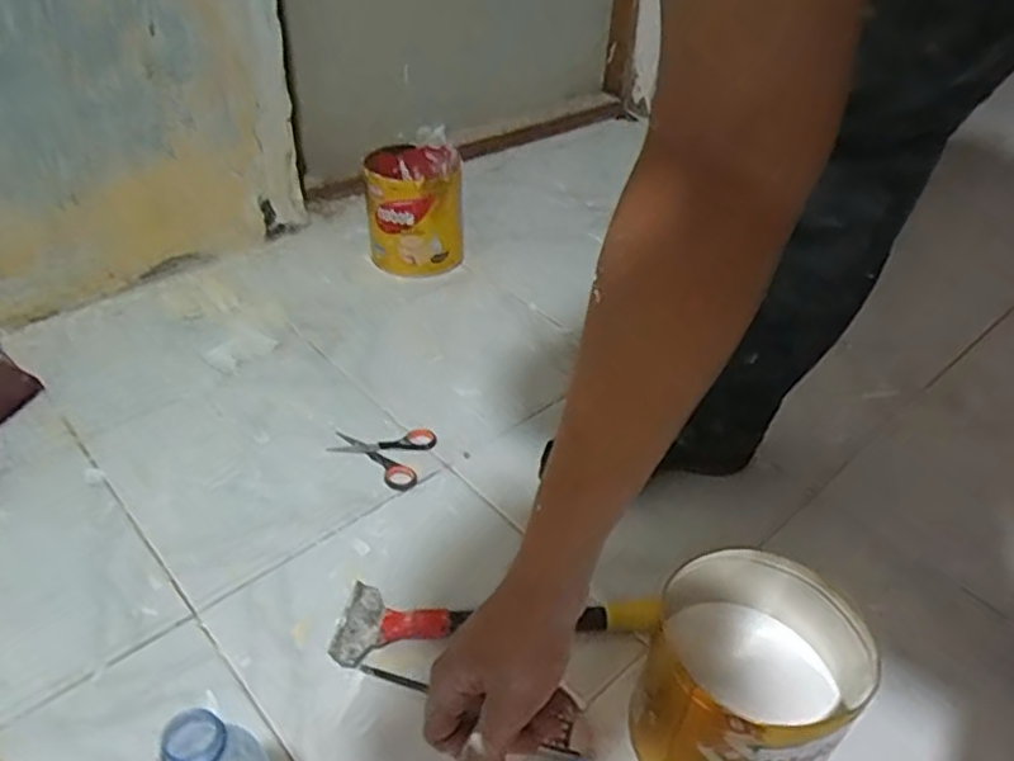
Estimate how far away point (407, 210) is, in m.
1.083
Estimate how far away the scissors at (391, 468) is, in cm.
86.6
